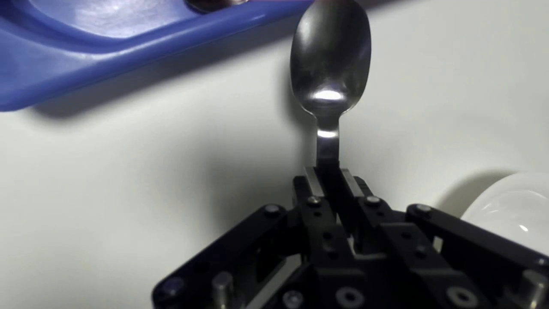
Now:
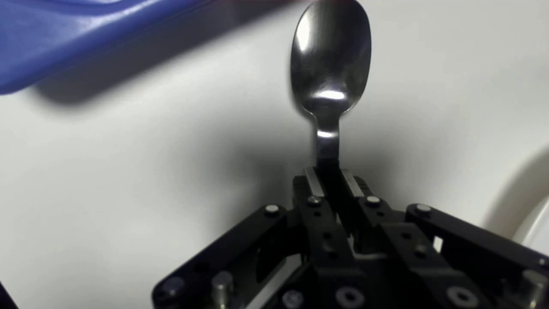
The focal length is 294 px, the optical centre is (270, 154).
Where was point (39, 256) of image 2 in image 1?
[23, 256]
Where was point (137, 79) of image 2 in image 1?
[124, 100]
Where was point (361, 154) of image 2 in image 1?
hidden
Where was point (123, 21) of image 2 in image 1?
[117, 58]
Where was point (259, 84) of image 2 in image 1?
[232, 109]
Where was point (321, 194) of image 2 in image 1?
on the gripper
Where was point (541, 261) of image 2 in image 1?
on the gripper
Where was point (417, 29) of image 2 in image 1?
hidden
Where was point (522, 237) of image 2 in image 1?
hidden
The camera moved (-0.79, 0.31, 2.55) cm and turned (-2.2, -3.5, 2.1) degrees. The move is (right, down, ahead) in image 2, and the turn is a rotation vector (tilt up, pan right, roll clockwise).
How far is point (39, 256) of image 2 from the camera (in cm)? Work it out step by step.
Same point in image 1: (23, 256)
Lens distortion: small
With the camera's turn undone = (23, 256) rotated by (2.2, 3.5, -2.1) degrees = (58, 247)
Shift in x = 58 - 39 = 19 px
Pixels from centre = 58 - 270 = -212 px
Depth = (focal length * move right - pixels from centre * move ahead) / shift = (294 * (-0.79) - (-212) * 2.55) / 19 = (-232.26 - (-540.6)) / 19 = 308.34 / 19 = 16.2 cm
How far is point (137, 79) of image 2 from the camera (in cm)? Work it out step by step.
Same point in image 1: (124, 100)
Lens distortion: small
With the camera's turn undone = (124, 100) rotated by (2.2, 3.5, -2.1) degrees = (143, 95)
Shift in y = 95 - 79 = 16 px
Pixels from centre = 95 - 154 = -59 px
Depth = (focal length * move down - pixels from centre * move ahead) / shift = (294 * 0.31 - (-59) * 2.55) / 16 = (91.14 - (-150.45)) / 16 = 241.59 / 16 = 15.1 cm
